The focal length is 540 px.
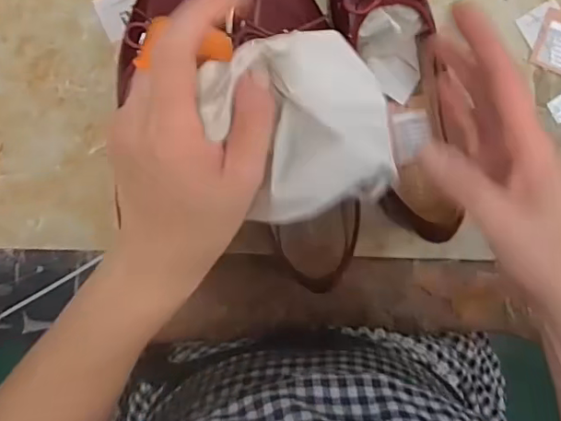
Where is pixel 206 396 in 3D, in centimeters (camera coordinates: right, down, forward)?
(-4.8, 11.8, 38.4)

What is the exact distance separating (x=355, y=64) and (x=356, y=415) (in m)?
0.19

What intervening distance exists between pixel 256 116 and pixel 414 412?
0.18 metres

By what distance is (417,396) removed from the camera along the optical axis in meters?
0.33

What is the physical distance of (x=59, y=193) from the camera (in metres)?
0.43

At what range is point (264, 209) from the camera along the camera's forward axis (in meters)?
0.28

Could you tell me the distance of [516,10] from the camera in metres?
0.42

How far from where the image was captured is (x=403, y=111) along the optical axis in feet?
1.36

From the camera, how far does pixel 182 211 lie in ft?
0.85

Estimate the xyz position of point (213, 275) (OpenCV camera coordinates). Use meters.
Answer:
(-0.053, 0.048, 0.451)

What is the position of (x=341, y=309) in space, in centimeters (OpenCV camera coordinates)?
(4.9, 7.5, 45.4)

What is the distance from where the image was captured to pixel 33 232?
0.43 m

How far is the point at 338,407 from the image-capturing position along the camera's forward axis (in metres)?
0.32

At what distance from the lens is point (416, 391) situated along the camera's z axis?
33.5cm
